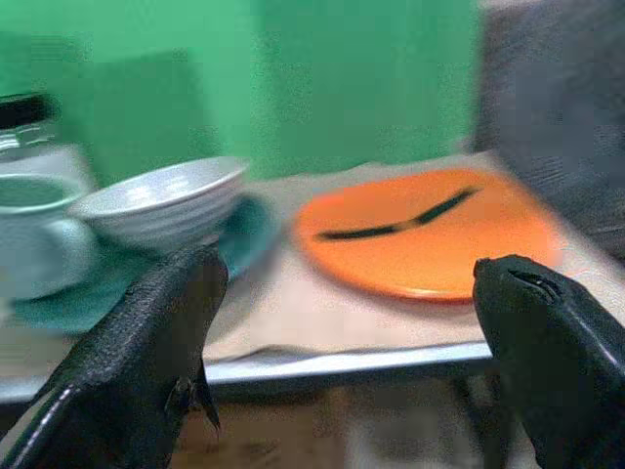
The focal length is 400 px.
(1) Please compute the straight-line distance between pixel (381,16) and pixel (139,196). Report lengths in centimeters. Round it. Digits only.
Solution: 33
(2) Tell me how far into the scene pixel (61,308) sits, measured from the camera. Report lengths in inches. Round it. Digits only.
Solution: 12
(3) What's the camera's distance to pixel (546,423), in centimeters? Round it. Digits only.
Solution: 7
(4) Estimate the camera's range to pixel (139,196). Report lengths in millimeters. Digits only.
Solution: 397
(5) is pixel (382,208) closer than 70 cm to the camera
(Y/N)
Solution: Y
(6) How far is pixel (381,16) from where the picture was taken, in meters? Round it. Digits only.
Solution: 0.44
